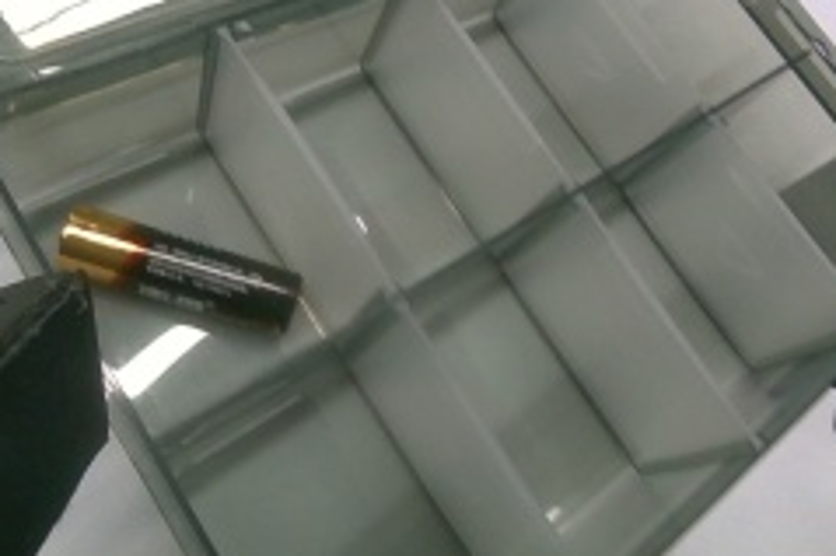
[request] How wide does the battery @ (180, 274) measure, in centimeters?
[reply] Something like 1.4 cm.
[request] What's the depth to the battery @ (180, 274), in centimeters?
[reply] 15.5 cm.
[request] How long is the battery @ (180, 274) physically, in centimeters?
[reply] I'd guess 4.8 cm.
